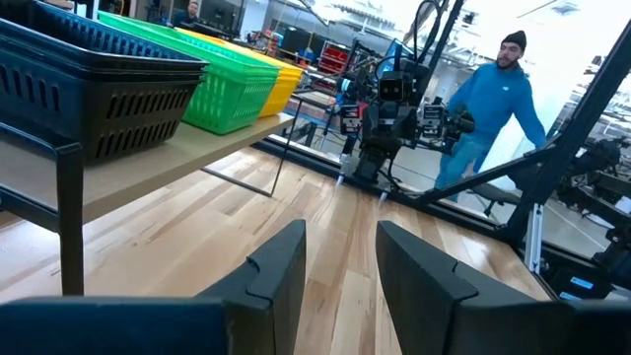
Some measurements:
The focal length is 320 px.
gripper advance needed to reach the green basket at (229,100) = 19.2 centimetres
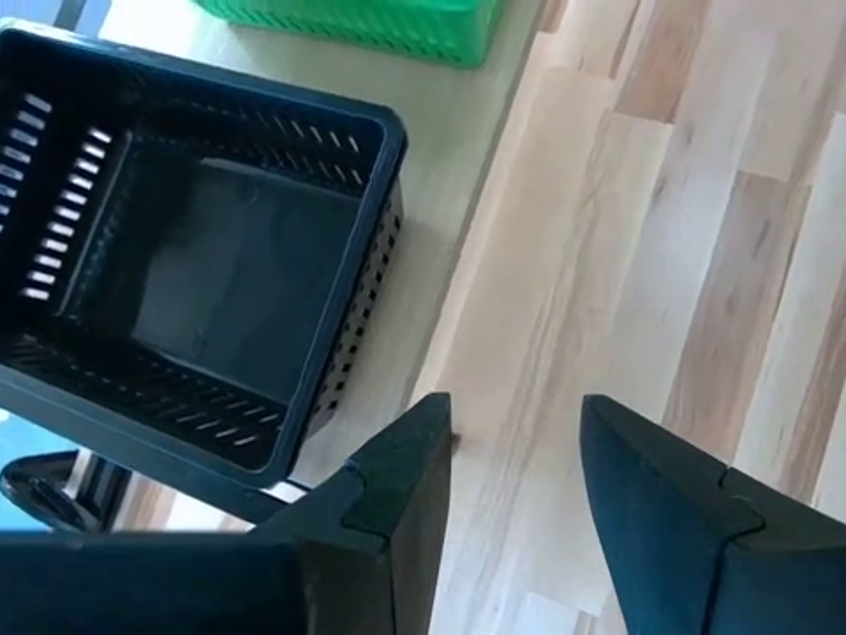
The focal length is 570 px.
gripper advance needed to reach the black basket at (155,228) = 13.8 centimetres
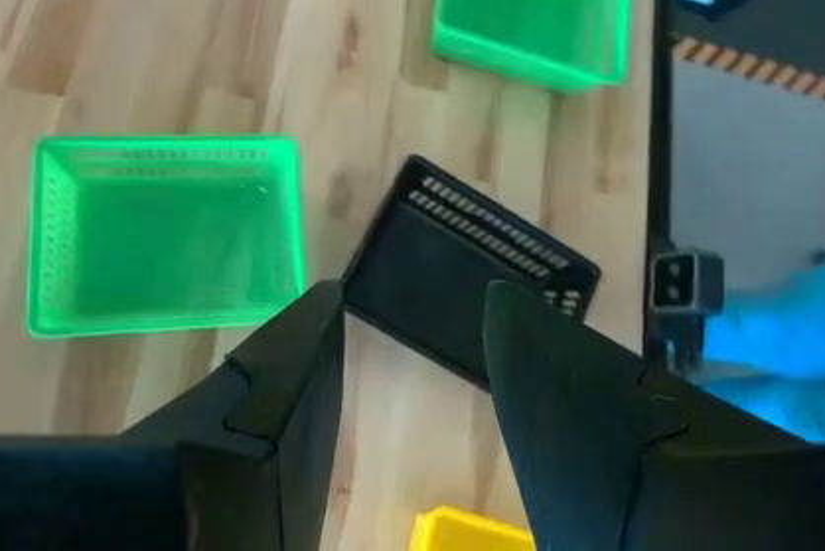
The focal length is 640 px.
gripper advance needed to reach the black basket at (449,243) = 33.3 centimetres
